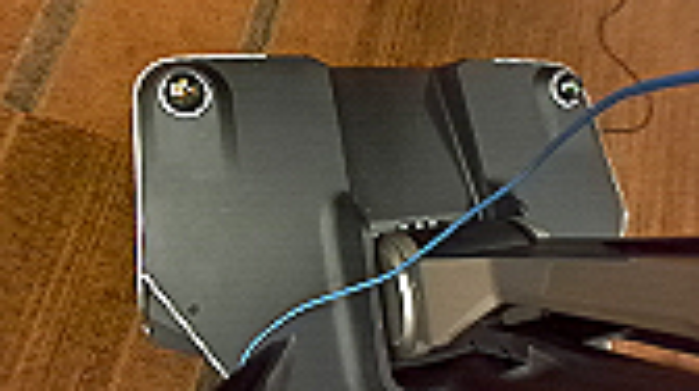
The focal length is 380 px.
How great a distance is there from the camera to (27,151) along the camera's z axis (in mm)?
611

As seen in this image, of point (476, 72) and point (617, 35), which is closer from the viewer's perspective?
point (476, 72)

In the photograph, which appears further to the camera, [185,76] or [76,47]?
[76,47]

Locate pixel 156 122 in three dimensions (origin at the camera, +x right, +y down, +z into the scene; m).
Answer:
(-0.205, -0.077, 0.400)

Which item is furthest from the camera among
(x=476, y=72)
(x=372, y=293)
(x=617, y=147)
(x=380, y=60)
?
(x=617, y=147)

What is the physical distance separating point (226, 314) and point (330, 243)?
0.125 m

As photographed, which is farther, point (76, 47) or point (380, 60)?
point (380, 60)

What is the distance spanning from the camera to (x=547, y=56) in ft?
3.240

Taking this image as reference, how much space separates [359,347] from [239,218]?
0.593 feet

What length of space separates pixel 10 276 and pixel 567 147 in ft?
2.858

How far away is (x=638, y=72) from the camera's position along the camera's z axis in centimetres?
108.9

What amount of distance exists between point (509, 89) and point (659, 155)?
81.5 centimetres

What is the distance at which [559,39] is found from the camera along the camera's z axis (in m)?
1.013

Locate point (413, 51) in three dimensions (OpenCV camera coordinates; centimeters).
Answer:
(14.8, -32.9, 86.2)

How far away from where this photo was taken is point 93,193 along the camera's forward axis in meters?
0.626

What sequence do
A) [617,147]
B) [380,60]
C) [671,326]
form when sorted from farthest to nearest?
[617,147]
[380,60]
[671,326]

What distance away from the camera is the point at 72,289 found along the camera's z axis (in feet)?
1.960

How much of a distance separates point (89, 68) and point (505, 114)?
0.693 metres

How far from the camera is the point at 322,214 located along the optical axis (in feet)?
1.372

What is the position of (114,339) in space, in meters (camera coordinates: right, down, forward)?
(-0.376, 0.231, 0.604)

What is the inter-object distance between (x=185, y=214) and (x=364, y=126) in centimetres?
24.7

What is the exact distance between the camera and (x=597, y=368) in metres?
0.187

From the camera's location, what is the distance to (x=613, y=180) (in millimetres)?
576
